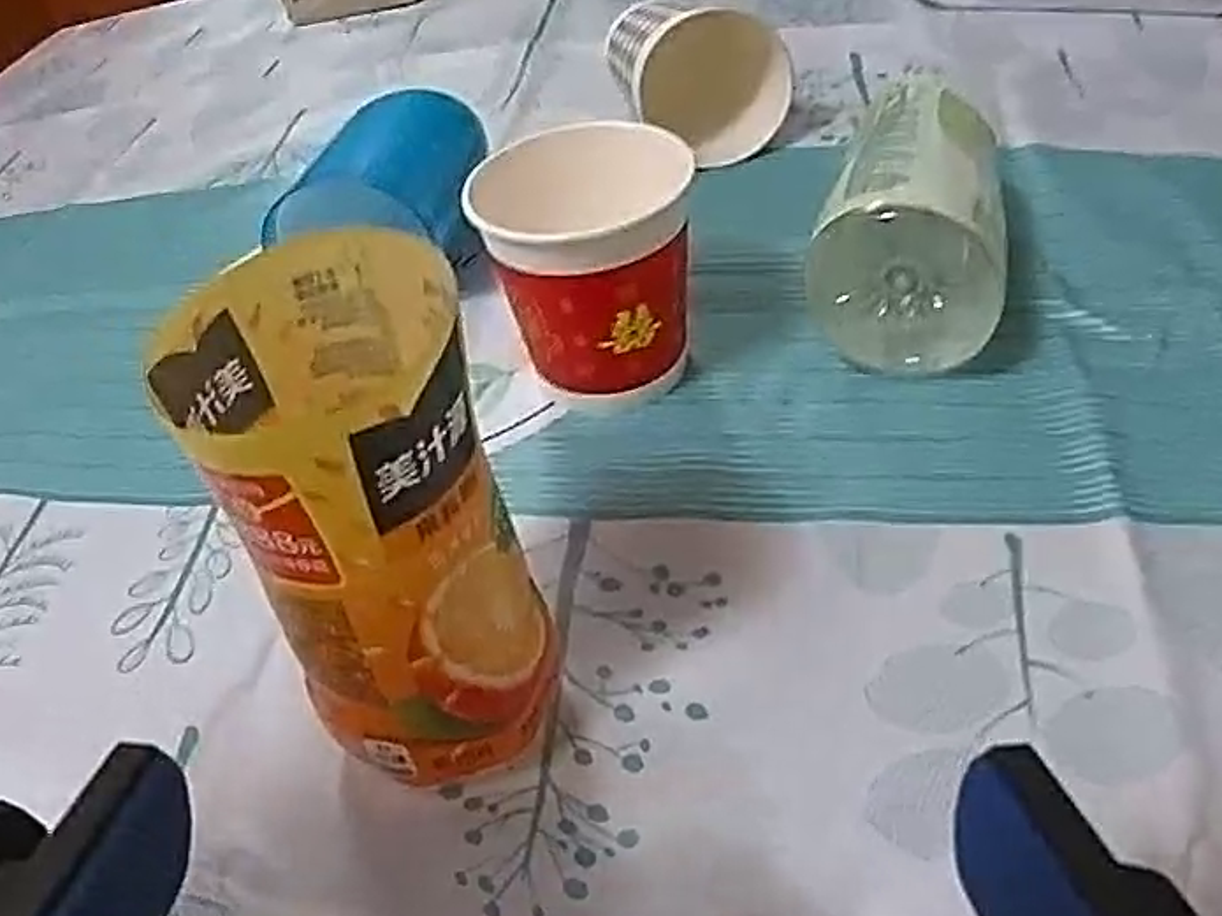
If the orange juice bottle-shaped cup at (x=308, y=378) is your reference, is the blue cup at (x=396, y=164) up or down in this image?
Up.

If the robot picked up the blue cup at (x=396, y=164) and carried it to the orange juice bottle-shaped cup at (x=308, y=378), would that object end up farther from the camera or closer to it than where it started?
Closer.

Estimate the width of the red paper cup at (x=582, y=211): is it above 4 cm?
Yes.

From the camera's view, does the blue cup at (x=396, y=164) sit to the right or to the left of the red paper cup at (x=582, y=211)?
Left.

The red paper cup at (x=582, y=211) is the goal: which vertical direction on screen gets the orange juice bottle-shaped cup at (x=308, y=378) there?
Up.

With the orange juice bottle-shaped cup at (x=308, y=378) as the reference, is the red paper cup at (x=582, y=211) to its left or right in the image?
Right.

